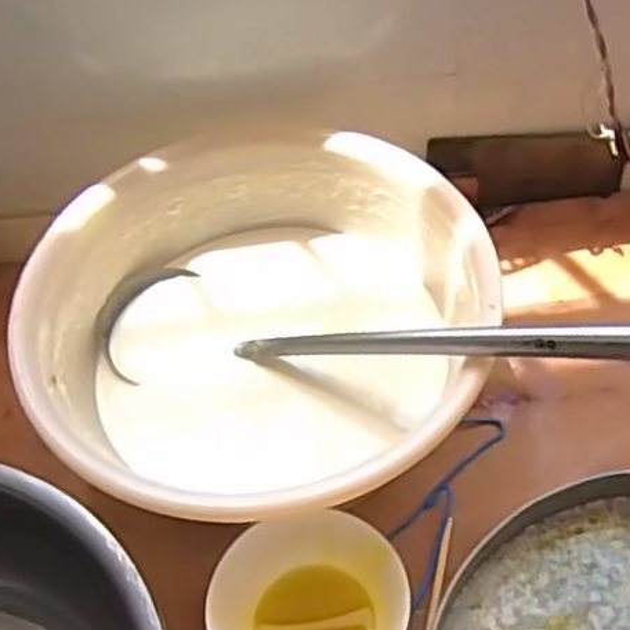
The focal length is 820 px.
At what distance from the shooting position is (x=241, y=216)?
75.8 cm

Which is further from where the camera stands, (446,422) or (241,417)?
(241,417)

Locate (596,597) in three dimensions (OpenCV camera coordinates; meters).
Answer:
(0.199, 0.200, 0.554)

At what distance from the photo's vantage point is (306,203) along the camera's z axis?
2.425 feet

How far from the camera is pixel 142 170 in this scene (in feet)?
2.296

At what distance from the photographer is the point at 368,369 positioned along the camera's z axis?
0.661m

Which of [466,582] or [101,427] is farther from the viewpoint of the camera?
[101,427]

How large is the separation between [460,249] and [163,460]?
0.277m

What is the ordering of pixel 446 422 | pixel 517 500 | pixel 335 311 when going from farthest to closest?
pixel 335 311
pixel 517 500
pixel 446 422

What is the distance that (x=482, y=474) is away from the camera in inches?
24.85

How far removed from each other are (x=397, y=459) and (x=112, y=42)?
52.9cm

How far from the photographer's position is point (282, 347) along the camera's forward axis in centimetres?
64.3

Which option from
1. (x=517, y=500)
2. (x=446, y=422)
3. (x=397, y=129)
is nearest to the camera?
(x=446, y=422)

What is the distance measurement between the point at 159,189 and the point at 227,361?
15.5 centimetres

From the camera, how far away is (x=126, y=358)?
683 mm

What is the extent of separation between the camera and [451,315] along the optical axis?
0.654 m

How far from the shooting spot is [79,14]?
0.823m

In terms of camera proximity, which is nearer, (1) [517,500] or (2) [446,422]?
(2) [446,422]

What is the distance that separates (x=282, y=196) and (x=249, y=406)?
0.195 m

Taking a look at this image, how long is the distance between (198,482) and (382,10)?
47.8 cm

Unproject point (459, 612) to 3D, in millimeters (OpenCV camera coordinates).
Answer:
(103, 212, 561)

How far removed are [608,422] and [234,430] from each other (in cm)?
30.2

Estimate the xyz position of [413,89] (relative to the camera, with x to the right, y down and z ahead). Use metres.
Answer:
(0.097, -0.217, 0.822)
